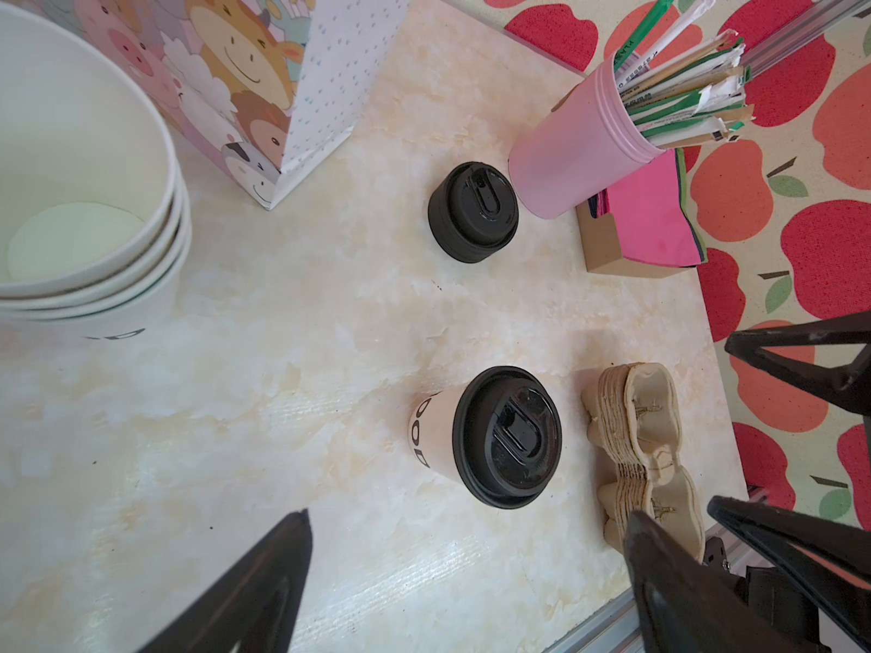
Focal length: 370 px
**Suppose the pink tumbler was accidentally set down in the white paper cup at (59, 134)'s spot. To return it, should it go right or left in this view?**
Right

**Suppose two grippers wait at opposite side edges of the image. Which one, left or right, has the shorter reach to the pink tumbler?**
Right

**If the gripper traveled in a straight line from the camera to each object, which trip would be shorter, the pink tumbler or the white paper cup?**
The white paper cup

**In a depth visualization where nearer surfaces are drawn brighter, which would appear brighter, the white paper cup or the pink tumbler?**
The white paper cup

